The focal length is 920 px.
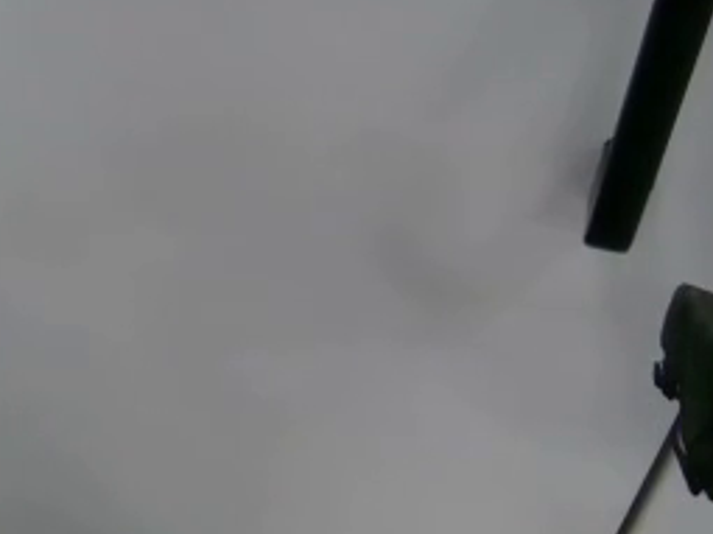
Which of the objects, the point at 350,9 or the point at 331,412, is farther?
the point at 331,412

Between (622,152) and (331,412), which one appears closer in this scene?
(622,152)

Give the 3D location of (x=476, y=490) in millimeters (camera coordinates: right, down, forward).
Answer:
(42, 80, 326)

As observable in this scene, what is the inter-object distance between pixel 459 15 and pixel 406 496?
0.189 meters

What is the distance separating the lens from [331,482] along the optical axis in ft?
1.142

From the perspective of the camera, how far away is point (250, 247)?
28.0 cm

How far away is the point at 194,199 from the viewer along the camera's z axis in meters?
0.273

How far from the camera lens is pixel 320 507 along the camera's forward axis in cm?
35.9

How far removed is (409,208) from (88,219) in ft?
0.351

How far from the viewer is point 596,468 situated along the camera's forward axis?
0.993 feet

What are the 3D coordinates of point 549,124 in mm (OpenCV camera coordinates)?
(45, -34, 229)

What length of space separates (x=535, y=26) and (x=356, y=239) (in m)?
0.081

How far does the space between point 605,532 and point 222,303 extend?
0.156 meters

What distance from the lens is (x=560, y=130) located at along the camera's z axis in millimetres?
229

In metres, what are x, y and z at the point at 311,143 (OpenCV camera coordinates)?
(-0.013, -0.033, 0.250)

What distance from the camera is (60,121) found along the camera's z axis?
0.876 feet

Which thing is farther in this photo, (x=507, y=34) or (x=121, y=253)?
(x=121, y=253)

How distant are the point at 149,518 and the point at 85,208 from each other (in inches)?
7.04

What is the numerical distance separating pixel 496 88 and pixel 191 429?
0.191 metres

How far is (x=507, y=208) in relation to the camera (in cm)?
24.7

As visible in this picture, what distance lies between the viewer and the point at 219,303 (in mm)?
300
